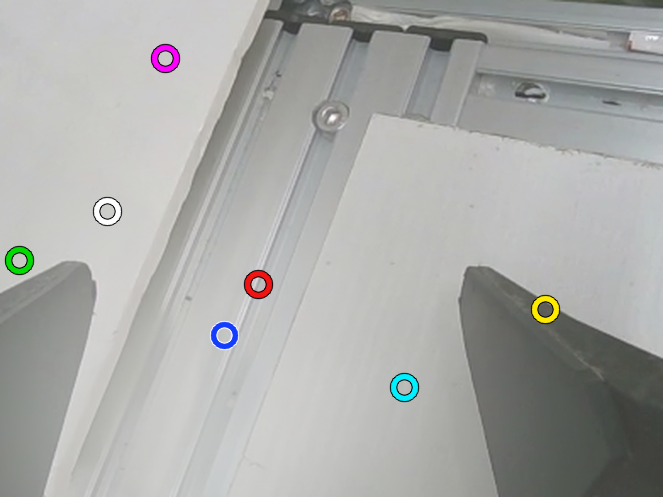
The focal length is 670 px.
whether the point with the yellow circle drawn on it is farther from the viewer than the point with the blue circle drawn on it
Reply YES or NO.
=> NO
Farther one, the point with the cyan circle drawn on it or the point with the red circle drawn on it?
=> the point with the red circle drawn on it
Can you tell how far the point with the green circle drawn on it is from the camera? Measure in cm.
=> approx. 23.0 cm
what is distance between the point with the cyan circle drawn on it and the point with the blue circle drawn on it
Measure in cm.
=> approx. 6.7 cm
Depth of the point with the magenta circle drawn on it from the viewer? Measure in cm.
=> approx. 23.6 cm
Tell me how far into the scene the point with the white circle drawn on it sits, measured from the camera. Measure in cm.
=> approx. 22.3 cm
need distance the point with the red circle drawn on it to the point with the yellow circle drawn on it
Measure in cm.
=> approx. 12.3 cm
